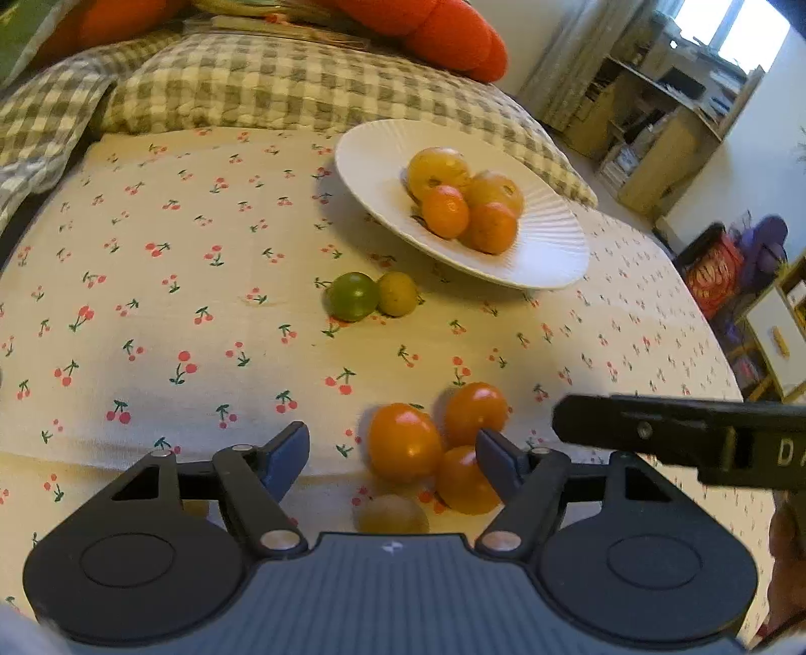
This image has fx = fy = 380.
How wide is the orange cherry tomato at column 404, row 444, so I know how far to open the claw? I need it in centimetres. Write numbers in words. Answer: three centimetres
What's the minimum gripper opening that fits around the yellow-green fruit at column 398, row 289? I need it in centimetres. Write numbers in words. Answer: two centimetres
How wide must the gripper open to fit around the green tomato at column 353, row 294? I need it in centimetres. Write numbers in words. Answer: three centimetres
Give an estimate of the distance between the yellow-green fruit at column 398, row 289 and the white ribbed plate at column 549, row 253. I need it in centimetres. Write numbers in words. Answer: fourteen centimetres
